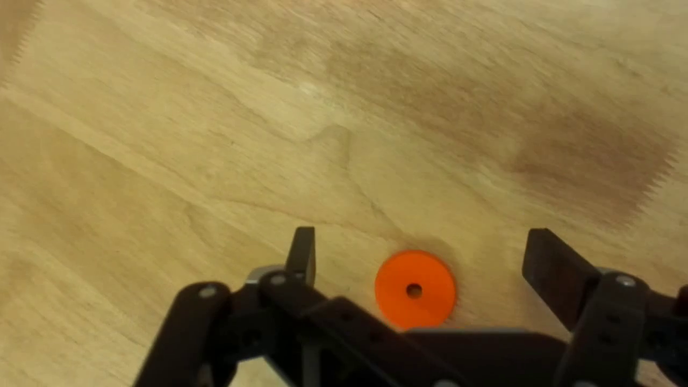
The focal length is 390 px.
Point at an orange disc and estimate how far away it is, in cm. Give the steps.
Position in the image: (414, 280)
Edges: (375, 293), (455, 284)
Size in the image = √((455 - 375)² + (293 - 284)²) = 81 px
Physical size ≈ 3.6 cm
Distance = focal length × physical size / size in the image = 390 × 3.6 / 81 = 17.3 cm
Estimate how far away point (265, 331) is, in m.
0.114
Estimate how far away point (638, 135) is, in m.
0.171
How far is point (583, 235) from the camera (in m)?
0.175
